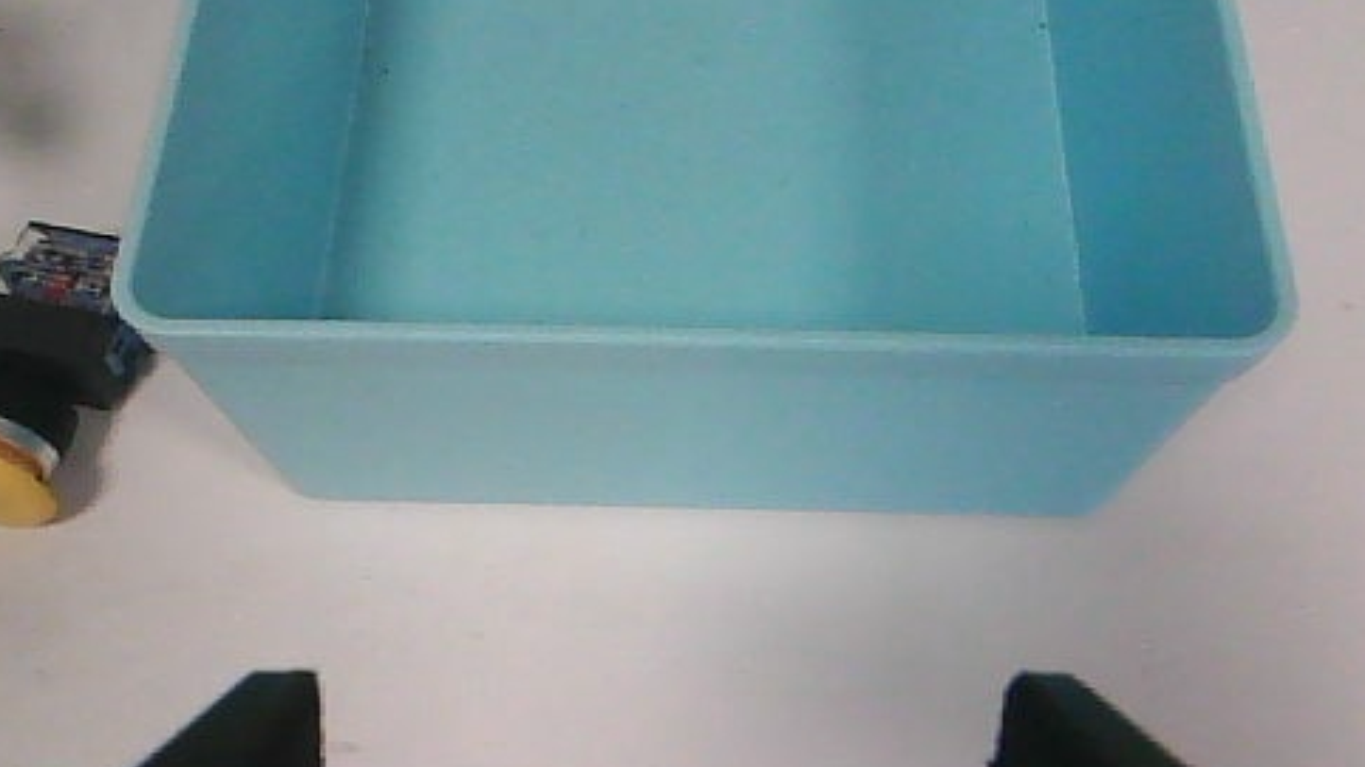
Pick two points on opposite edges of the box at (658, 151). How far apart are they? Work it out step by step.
Physical size ~ 23.0 cm
Opposite edges: (157, 151), (1258, 151)
Size in pixels = 1258 - 157 = 1101 px
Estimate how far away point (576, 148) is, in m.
0.41
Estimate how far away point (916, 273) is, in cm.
39.3
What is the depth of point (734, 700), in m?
0.34
